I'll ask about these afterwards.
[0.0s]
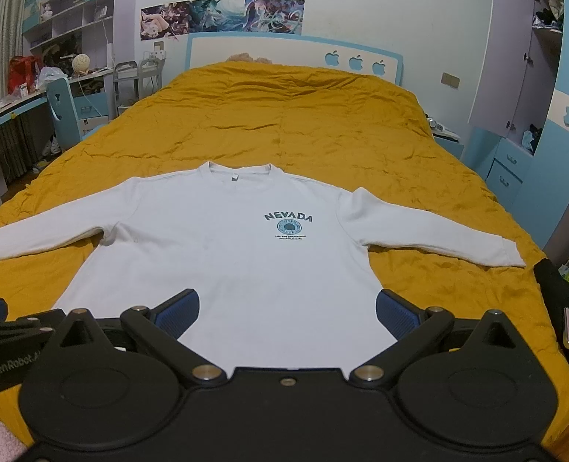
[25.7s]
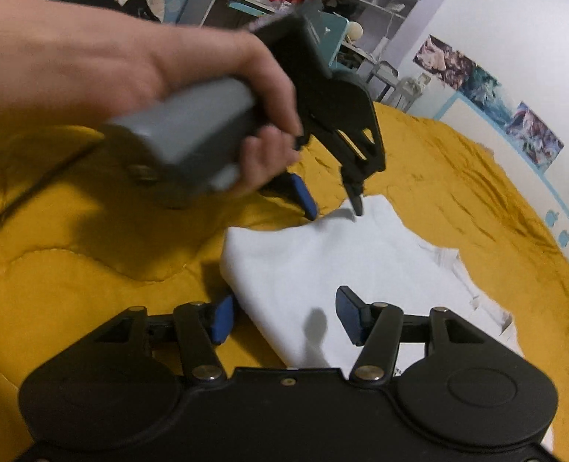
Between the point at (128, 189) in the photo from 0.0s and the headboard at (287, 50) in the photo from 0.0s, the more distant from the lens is the headboard at (287, 50) in the photo from 0.0s.
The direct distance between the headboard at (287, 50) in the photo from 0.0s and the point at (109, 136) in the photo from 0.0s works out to 1376 mm.
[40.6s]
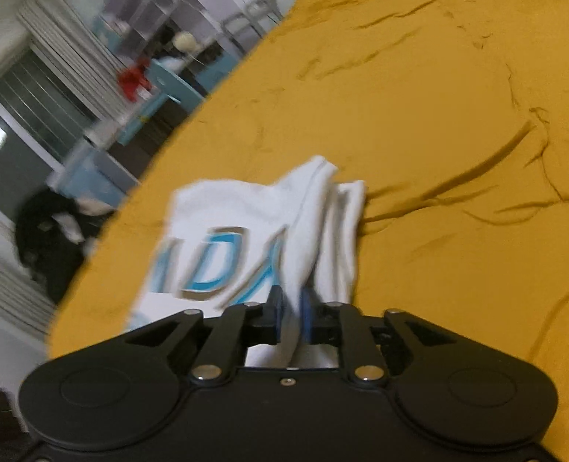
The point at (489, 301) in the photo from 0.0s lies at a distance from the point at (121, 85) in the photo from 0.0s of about 2265 mm.
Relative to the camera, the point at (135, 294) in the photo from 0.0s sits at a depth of 356 mm.
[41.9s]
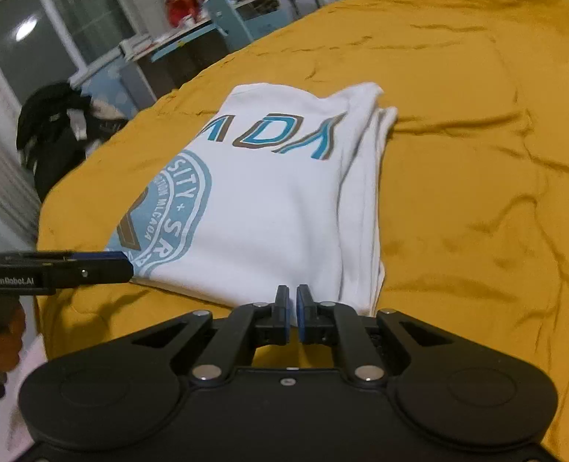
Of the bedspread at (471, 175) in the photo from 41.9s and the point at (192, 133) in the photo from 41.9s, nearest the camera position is the bedspread at (471, 175) in the photo from 41.9s.
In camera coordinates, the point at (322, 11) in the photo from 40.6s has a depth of 893 mm.
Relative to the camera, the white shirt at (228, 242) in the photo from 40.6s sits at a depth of 257 mm.
